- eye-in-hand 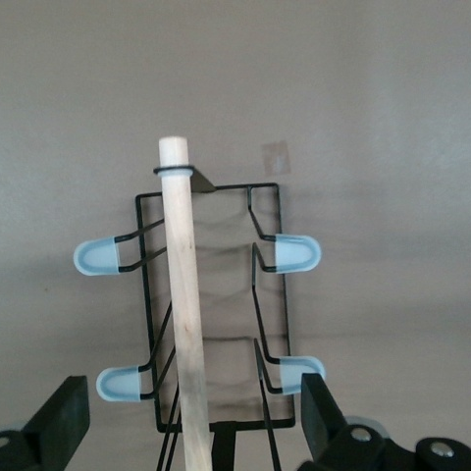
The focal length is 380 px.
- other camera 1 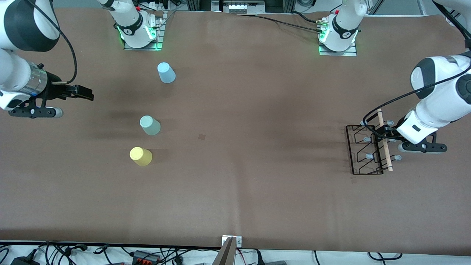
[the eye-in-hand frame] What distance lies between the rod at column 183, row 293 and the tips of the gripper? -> ~4.0 centimeters
